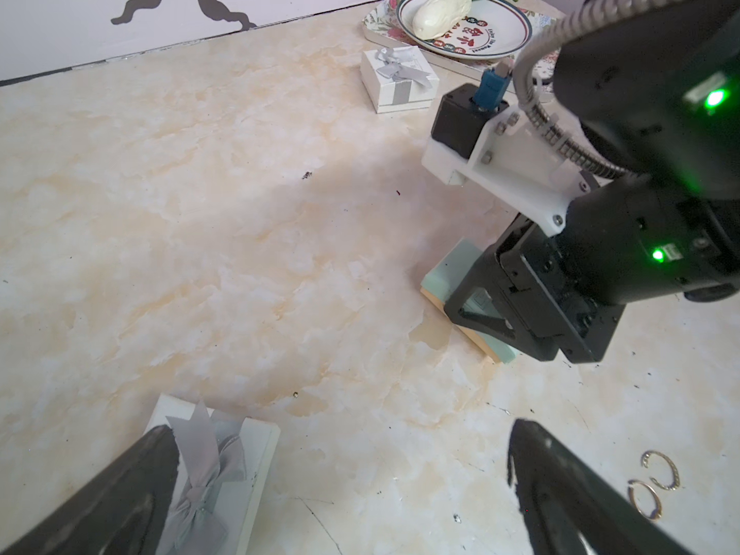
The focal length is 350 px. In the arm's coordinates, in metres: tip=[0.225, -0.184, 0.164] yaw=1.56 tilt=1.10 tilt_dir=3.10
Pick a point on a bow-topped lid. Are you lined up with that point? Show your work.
Bow-topped lid: pixel (211, 469)
Where the gripper would land if lowered vertically: (329, 487)
Gap right in the image ≈ -0.065 m
Gap up in the image ≈ 0.005 m
Image right, in the arm's axes = (cos(yaw), sin(yaw)) = (cos(1.56), sin(1.56)) = (0.011, 1.000)
Image up, in the arm's axes = (-sin(yaw), cos(yaw)) = (-1.000, 0.011)
Move = gap right * image right + gap up * image up = -0.065 * (0.011, 1.000) + 0.005 * (-1.000, 0.011) = (-0.006, -0.065) m
New position = tip + move = (0.225, -0.184) + (-0.006, -0.065) = (0.219, -0.249) m
Distance to move = sqrt((-0.006)^2 + (-0.065)^2) = 0.065 m
Lined up (within 0.02 m)? 0.065 >= 0.02, so no
